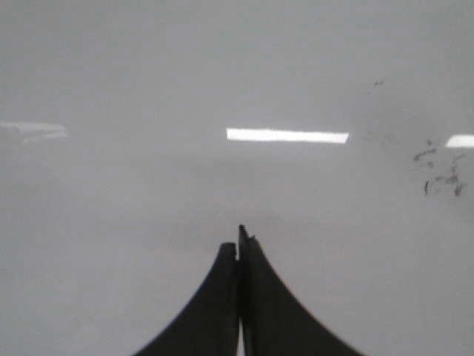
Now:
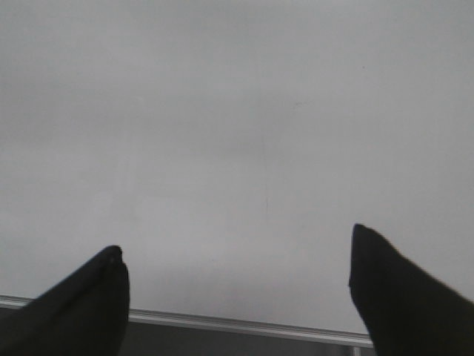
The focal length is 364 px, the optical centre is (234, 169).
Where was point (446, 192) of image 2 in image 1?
[401, 293]
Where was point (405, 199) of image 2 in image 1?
[369, 301]
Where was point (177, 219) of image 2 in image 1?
hidden
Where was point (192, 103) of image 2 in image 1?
[191, 221]
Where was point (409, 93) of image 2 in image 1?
[355, 211]
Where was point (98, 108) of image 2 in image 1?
[116, 228]
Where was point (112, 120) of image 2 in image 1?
[126, 237]
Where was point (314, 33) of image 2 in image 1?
[280, 169]
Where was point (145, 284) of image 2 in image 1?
out of view
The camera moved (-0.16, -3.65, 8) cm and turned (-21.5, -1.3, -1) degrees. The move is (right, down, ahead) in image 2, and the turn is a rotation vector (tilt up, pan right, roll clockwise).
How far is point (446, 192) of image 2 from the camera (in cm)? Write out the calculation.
Match in image 1: (401, 293)
Lens distortion: small
Corrected for the turn = (401, 293) rotated by (21.5, 1.3, 1) degrees = (401, 155)
Shift in x = 401 - 446 = -45 px
Pixels from centre = 401 - 234 = 167 px
Depth = (focal length × move right - pixels from centre × move ahead) / shift = (364 × (-0.16) - 167 × 8) / (-45) = (-58.24 - 1336) / (-45) = -1394.24 / (-45) = 31.0 cm
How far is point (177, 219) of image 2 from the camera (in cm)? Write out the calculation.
Match in image 1: hidden, so can't triangulate
Estimated depth ≈ 35.2 cm
